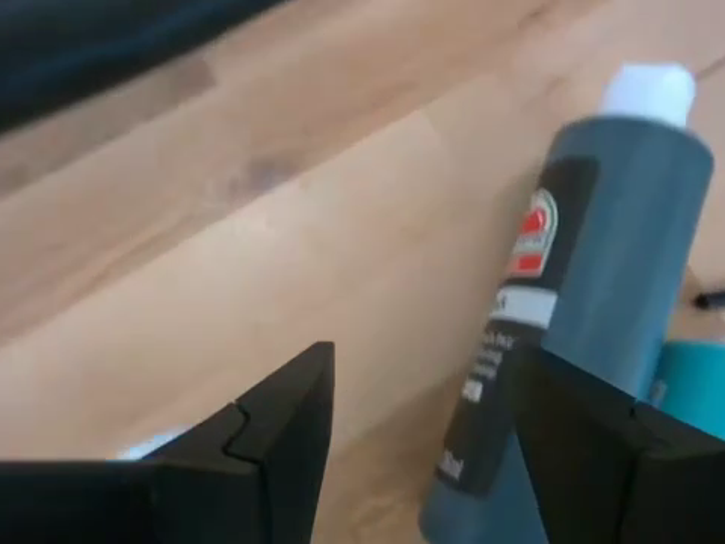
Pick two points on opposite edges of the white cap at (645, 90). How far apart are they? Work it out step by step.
True span: about 2.7 cm
Endpoints: (609, 84), (694, 98)
Apparent span = sqrt((694 - 609)^2 + (98 - 84)^2) = 86 px
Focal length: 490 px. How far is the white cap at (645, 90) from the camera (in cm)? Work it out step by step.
Depth = focal length * true span / apparent span = 490 * 2.7 / 86 = 15.4 cm
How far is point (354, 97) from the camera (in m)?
0.18
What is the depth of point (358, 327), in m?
0.17
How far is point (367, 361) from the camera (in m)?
0.17
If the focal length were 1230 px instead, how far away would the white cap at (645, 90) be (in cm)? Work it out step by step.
Depth = focal length * true span / apparent span = 1230 * 2.7 / 86 = 38.6 cm
